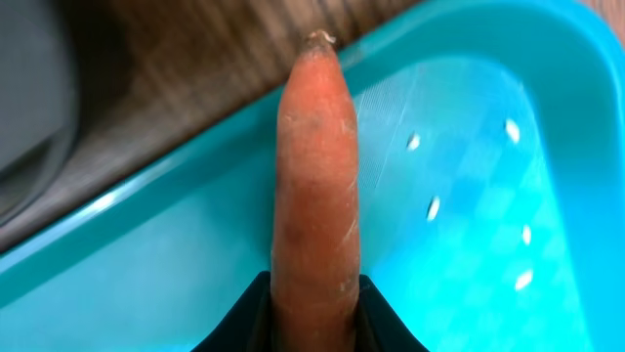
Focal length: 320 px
How much is the distance from the surface at (259, 69) to the surface at (105, 298)? A rough figure will do. Use a full sentence. -> The 3D distance between the surface at (259, 69) and the surface at (105, 298) comes to 9 centimeters.
Roughly how far is the surface at (312, 83) from the surface at (284, 291) in the actual scene? A rough figure will do. Use a full sentence. -> A string stretched from the surface at (312, 83) to the surface at (284, 291) would measure 5 centimeters.
Which is nearer to the camera, would you say: the surface at (312, 83) or the surface at (105, 298)? Use a full sentence. -> Out of the surface at (312, 83) and the surface at (105, 298), closest to the camera is the surface at (312, 83).
The surface at (506, 154): how much farther than the surface at (61, 61)? A rough figure will do. Use a full sentence. -> With the surface at (61, 61) set to zero depth, the surface at (506, 154) sits at 3 centimeters.
The surface at (259, 69) is how far from the camera? A rough figure will do. Use a full sentence. -> From the lens, the surface at (259, 69) is about 9 centimeters away.
Give me the depth of the surface at (562, 302). A rough figure will do. Use a full sentence. -> In this image, the depth of the surface at (562, 302) is roughly 14 centimeters.
Say the depth of the surface at (284, 291). A rough figure will do. Use a full sentence. -> Relative to the camera, the surface at (284, 291) sits at a depth of 7 centimeters.
